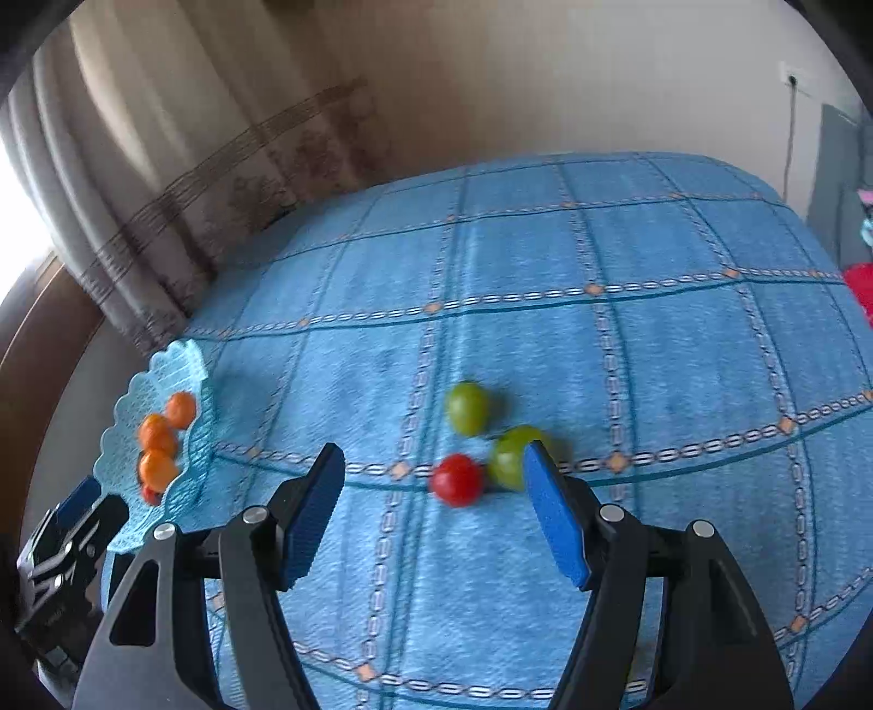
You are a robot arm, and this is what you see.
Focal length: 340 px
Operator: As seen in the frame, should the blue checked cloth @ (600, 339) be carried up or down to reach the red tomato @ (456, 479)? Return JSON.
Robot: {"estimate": "down"}
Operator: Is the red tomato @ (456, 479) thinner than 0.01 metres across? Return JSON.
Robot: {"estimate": false}
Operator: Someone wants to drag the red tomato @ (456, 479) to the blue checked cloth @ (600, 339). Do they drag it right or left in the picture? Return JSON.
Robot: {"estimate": "right"}
